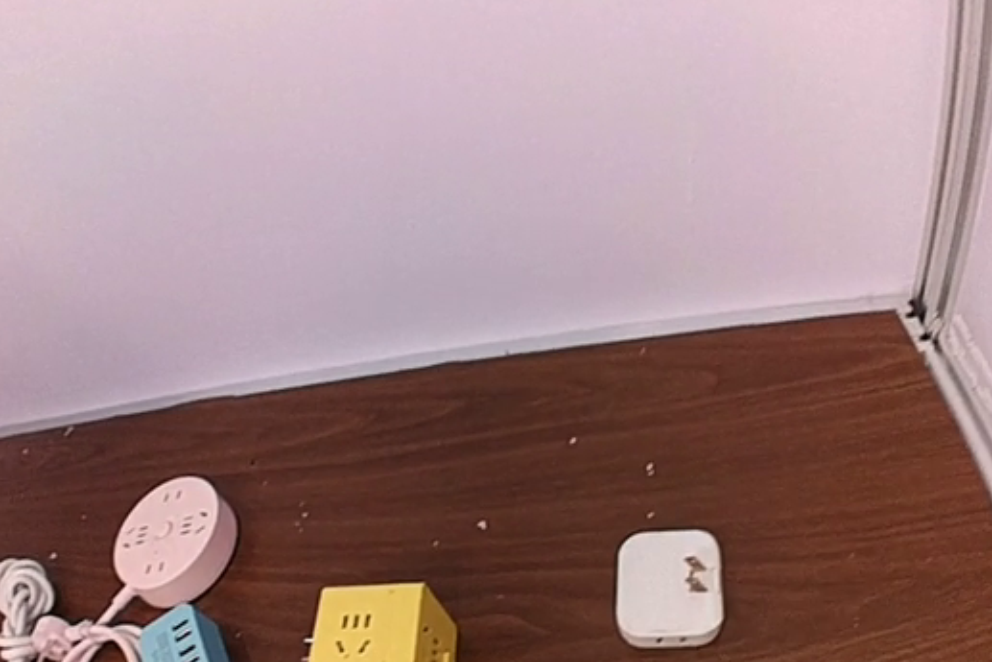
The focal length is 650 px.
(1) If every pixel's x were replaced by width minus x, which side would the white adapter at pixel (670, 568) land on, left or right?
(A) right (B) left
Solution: B
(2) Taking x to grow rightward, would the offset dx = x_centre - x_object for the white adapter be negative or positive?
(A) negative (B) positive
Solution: A
